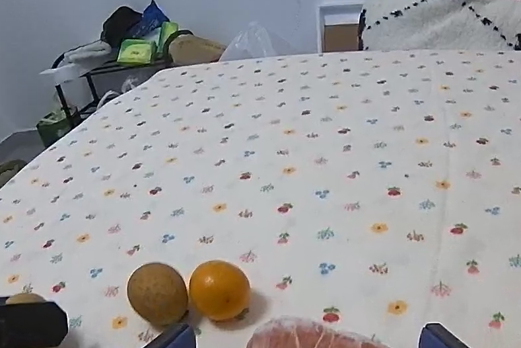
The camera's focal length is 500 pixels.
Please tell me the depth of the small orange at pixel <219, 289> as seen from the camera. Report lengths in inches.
7.4 in
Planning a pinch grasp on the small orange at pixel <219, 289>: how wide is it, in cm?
2.5 cm
